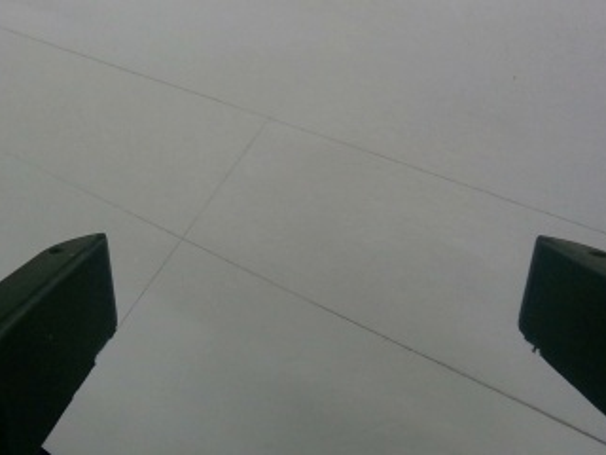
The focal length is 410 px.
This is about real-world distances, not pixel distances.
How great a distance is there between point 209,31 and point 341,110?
0.13 meters

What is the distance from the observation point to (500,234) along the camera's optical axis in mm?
206

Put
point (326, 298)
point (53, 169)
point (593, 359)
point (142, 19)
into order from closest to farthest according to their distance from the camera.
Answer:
point (593, 359)
point (326, 298)
point (53, 169)
point (142, 19)

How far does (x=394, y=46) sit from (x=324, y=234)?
0.488 ft

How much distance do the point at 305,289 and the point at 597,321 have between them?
0.13 m

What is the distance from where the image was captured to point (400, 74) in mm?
263

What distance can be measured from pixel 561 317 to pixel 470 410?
0.10m

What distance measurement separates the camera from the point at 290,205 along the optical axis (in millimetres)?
219

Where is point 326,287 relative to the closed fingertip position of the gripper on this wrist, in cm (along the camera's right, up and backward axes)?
(0.9, -2.2, -8.4)

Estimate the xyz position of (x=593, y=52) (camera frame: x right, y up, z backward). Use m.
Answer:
(0.179, 0.108, -0.264)

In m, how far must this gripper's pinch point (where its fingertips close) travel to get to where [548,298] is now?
0.06

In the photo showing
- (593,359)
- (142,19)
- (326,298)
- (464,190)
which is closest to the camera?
(593,359)

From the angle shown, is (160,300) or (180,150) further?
(180,150)

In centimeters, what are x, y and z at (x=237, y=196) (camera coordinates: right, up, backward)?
(-3.6, 1.7, -22.4)

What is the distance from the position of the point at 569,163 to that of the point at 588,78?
0.224ft

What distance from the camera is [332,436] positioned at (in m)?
0.17

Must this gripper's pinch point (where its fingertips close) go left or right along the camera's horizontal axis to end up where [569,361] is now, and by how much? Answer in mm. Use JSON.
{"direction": "right", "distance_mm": 51}

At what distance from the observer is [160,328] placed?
19.0 cm

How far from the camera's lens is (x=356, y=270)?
200mm

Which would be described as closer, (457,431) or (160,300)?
(457,431)

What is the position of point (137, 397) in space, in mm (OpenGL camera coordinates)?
(-73, -74, -176)

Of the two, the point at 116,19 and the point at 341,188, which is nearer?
the point at 341,188

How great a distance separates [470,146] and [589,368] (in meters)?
0.17

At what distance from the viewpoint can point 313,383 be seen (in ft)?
0.58

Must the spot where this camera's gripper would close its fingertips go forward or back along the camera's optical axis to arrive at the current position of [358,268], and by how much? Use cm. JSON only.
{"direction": "forward", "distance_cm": 8.8}

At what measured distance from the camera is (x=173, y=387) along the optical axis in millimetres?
177

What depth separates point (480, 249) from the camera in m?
0.20
